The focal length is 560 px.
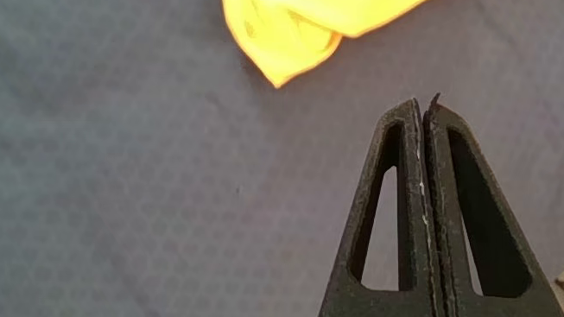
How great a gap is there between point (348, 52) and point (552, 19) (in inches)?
4.31

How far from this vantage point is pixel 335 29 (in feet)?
0.783

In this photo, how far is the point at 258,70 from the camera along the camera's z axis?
26.2cm

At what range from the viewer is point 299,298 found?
0.828ft

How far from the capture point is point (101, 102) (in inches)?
10.05

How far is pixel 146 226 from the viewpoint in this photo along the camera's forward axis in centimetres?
24.8

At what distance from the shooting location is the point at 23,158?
24.9 centimetres

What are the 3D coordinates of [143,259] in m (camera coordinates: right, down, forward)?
(-0.056, 0.042, 0.247)

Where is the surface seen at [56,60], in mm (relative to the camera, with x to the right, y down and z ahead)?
(-96, -43, 257)

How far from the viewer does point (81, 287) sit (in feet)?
0.799

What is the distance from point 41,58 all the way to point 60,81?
0.013m

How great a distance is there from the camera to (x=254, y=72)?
26.1 centimetres

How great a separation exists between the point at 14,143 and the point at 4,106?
0.017m

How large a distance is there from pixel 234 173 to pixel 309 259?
2.01 inches

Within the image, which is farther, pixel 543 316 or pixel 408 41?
pixel 408 41

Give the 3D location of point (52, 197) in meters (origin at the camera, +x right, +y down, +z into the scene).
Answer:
(-0.093, 0.016, 0.248)

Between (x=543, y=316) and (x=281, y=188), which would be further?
(x=281, y=188)

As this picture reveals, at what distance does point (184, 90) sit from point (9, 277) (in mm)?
102

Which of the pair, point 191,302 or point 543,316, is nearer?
point 543,316

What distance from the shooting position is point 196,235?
0.249 meters

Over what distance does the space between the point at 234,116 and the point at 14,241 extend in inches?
3.98
